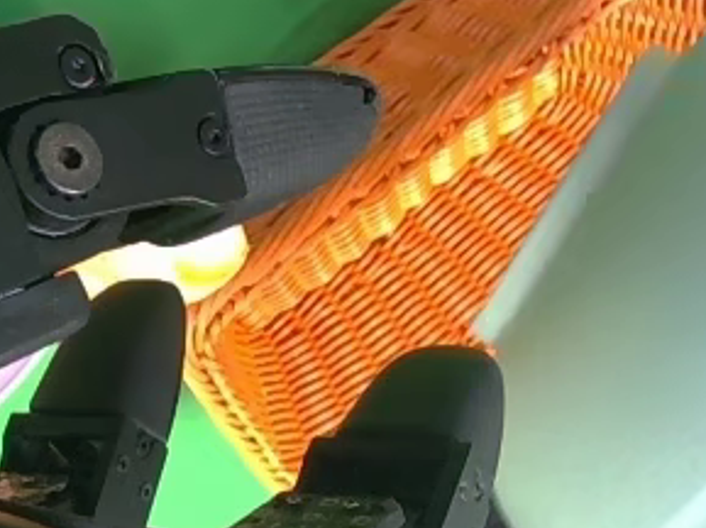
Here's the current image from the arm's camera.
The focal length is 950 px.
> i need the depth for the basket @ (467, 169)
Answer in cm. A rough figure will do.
51 centimetres
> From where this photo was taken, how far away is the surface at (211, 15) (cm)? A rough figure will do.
36 centimetres
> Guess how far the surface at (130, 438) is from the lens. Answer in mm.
132 millimetres
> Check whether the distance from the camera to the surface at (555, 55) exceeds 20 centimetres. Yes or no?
yes
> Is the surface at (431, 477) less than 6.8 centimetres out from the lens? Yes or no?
no
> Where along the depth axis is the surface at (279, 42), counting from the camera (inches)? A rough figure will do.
16 inches
